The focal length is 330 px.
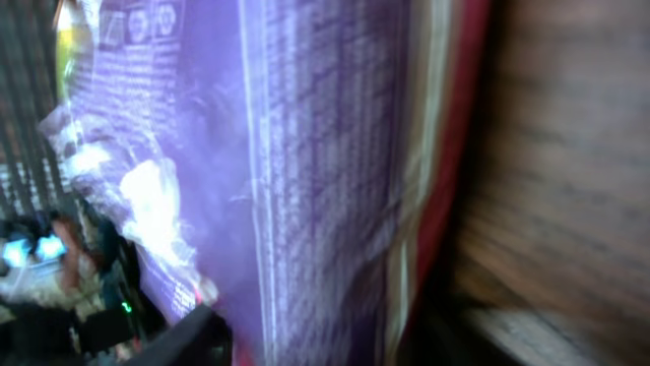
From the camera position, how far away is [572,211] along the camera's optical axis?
0.06 metres

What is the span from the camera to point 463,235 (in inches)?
3.08

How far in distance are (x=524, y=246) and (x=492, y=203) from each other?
1.1cm

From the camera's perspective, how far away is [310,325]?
0.248ft

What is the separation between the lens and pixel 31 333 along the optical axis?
1.277 feet

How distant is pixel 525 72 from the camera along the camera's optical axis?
63mm

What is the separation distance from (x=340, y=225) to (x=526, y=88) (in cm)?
4.6

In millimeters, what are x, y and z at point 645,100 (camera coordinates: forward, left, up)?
(51, -50, 13)

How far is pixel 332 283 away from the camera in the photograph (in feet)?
0.24

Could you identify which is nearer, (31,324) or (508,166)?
(508,166)

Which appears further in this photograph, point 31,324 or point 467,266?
point 31,324

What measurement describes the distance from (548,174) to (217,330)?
7.7 cm

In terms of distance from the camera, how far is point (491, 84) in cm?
6.8

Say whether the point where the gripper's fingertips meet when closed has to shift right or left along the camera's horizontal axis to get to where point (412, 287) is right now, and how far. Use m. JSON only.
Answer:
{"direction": "right", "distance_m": 0.022}

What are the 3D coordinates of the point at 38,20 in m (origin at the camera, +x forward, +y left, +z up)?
(0.431, 0.374, 0.211)

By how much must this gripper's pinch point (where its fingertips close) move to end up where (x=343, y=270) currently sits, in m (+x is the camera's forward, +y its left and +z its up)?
(-0.021, -0.005, 0.015)

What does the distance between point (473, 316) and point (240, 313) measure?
59 millimetres

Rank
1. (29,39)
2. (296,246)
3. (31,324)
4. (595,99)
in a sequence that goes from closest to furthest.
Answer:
(595,99), (296,246), (31,324), (29,39)

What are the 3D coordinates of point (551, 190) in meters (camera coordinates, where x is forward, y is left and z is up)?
(0.062, -0.044, -0.002)

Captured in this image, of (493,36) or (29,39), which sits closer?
(493,36)

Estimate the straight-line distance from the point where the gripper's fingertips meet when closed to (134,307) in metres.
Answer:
0.46

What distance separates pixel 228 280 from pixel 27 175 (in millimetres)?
588

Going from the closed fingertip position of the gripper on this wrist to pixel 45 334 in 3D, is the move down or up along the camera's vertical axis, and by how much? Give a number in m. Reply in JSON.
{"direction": "down", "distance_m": 0.152}

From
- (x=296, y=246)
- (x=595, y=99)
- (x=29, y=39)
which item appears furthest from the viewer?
(x=29, y=39)

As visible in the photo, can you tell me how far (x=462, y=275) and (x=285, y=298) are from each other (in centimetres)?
4.3

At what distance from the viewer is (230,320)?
0.270 ft

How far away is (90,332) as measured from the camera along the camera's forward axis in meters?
0.43
